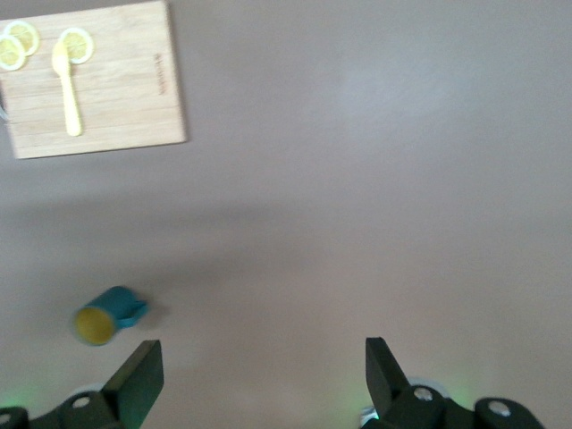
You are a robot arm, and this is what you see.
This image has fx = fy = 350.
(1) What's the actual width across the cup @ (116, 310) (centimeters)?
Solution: 7.8
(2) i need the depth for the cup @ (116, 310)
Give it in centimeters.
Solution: 63.9
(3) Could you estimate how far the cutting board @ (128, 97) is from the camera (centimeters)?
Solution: 62.3
